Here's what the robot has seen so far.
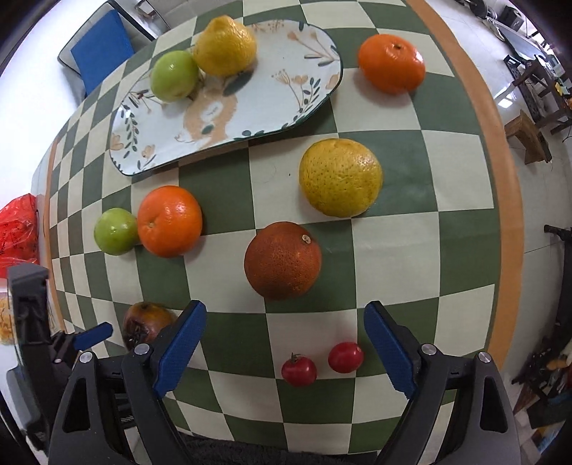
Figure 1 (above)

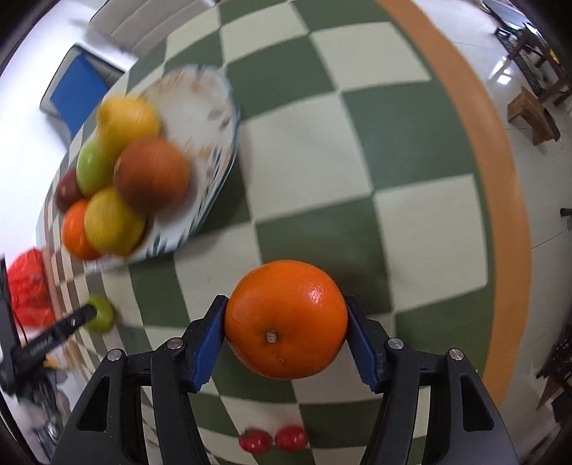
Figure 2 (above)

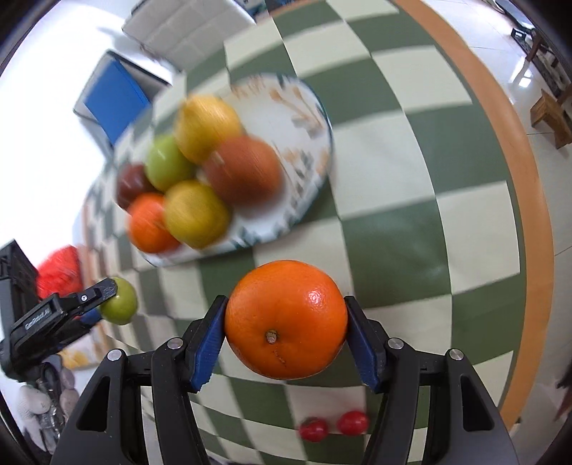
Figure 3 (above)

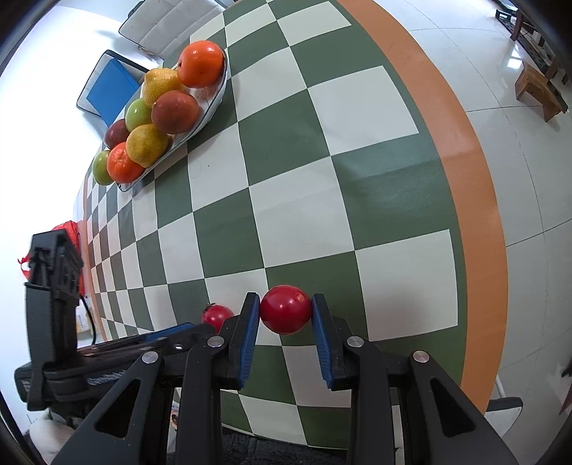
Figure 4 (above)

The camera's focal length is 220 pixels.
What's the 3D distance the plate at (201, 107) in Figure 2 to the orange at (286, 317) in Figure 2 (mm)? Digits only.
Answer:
158
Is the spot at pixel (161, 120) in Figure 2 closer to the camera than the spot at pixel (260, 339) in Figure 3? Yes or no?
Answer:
no
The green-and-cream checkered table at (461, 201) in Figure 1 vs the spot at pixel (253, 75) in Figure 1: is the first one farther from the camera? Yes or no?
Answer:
no
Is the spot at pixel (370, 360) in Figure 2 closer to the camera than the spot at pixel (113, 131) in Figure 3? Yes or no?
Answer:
yes
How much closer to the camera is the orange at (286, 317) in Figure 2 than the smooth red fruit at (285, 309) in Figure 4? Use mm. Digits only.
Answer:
32
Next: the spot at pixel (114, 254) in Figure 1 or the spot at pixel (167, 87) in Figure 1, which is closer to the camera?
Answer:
spot at pixel (167, 87) in Figure 1
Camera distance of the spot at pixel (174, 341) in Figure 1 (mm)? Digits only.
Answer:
77
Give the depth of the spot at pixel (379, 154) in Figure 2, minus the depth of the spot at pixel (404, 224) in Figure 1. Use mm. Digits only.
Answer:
-42
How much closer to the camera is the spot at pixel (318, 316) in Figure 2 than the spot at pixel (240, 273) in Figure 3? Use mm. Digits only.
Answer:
126
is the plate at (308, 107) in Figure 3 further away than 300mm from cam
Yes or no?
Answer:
no
